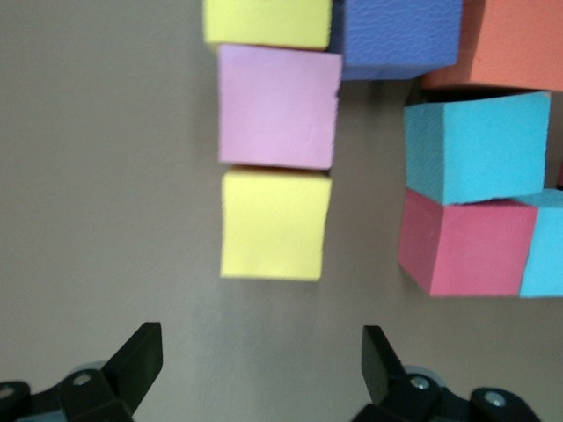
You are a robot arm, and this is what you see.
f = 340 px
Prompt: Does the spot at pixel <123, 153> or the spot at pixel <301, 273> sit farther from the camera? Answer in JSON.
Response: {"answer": "spot at pixel <123, 153>"}

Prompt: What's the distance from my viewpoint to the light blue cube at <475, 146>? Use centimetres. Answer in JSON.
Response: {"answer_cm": 19.3}

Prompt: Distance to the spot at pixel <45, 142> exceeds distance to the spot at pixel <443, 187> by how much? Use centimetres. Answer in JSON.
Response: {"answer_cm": 3.4}

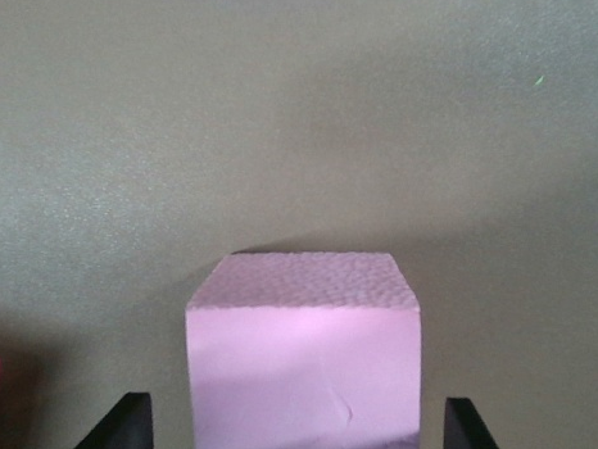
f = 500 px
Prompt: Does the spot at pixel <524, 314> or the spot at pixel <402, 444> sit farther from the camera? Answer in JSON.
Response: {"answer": "spot at pixel <524, 314>"}

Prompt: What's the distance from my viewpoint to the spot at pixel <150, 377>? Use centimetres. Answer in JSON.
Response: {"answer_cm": 19.3}

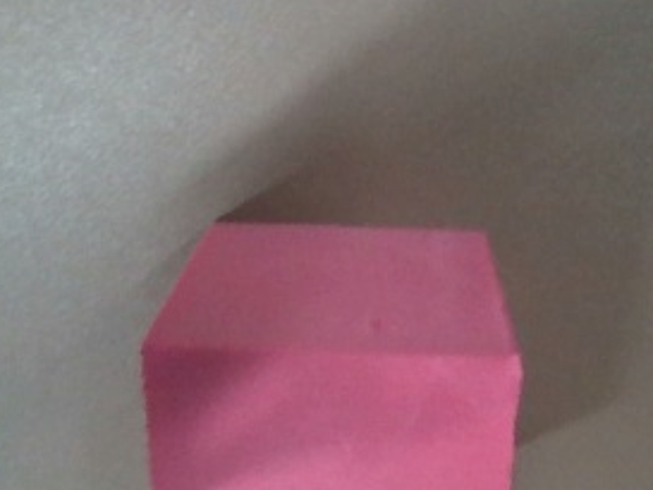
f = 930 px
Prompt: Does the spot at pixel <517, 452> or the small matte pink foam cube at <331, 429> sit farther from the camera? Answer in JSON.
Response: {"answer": "spot at pixel <517, 452>"}

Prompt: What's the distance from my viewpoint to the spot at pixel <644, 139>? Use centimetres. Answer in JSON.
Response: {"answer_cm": 18.8}

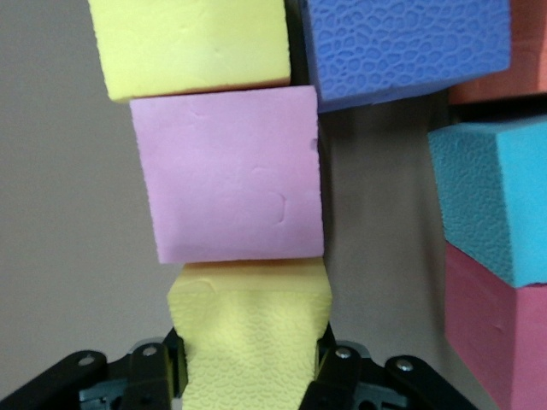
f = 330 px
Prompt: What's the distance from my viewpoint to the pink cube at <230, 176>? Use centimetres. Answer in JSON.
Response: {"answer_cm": 11.5}

